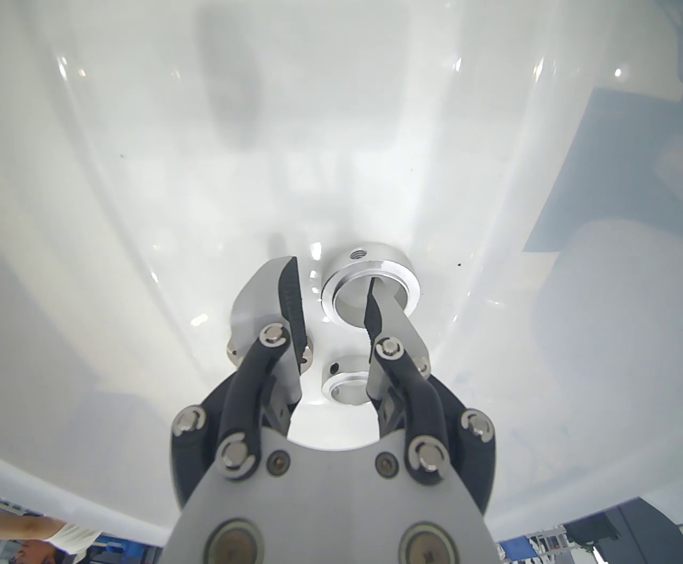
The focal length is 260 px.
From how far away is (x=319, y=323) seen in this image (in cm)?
15.9

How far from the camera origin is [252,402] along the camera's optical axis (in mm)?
71

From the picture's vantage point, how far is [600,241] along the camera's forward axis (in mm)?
120

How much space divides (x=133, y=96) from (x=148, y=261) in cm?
7.7

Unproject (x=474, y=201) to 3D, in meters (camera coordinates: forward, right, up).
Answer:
(0.109, 0.062, 0.037)

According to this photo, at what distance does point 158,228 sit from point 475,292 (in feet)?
0.554

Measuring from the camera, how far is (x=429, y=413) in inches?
2.72

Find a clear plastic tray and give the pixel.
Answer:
(342,133)

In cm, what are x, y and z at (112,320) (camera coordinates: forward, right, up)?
(16.1, -14.6, -2.3)

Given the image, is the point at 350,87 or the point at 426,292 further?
the point at 426,292

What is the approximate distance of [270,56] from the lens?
8.0cm

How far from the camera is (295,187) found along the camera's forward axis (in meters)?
0.107

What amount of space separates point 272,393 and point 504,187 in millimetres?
122

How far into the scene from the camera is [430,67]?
81 mm

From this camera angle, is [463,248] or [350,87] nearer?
[350,87]

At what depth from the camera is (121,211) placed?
11.5cm

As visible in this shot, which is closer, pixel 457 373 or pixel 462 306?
pixel 462 306

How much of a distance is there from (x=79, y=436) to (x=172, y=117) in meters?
0.244
